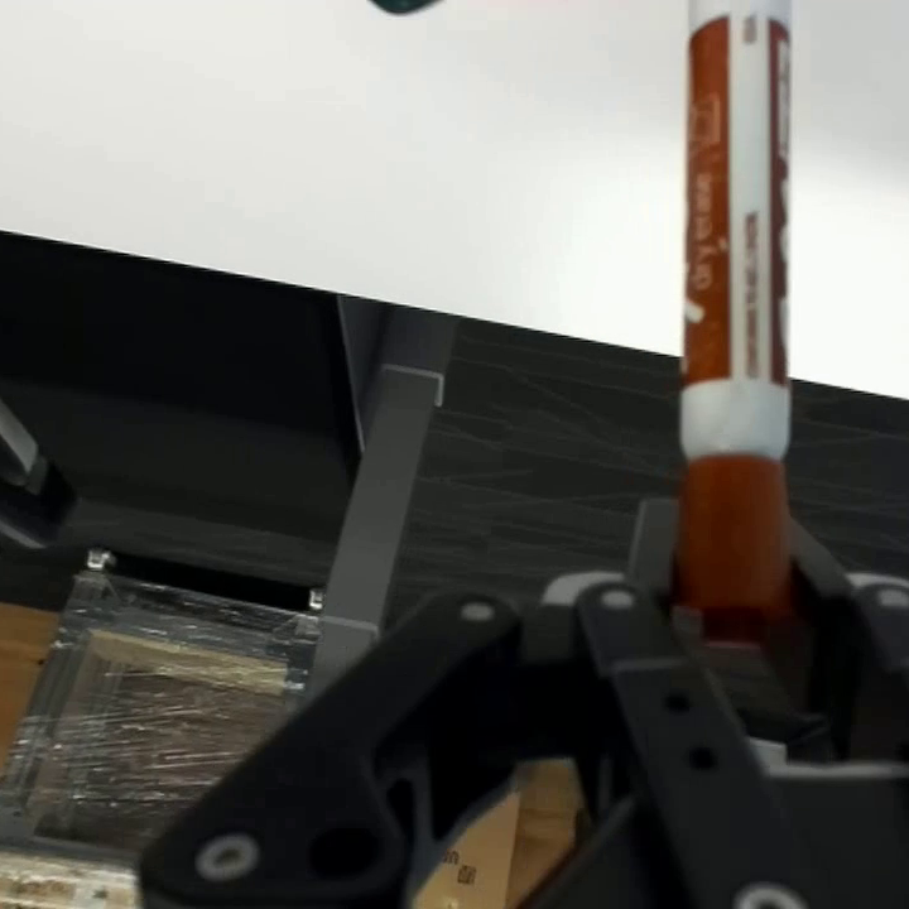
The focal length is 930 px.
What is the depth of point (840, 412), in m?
1.796
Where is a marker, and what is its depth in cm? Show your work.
Position in the image: (739, 202)
Edges: (683, 321), (786, 322)
Size in the image = √((786 - 683)² + (322 - 321)²) = 103 px
Actual size ≈ 1.7 cm
Depth = focal length × actual size / size in the image = 930 × 1.7 / 103 = 15.3 cm
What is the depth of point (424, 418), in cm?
103.8
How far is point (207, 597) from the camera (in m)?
3.341
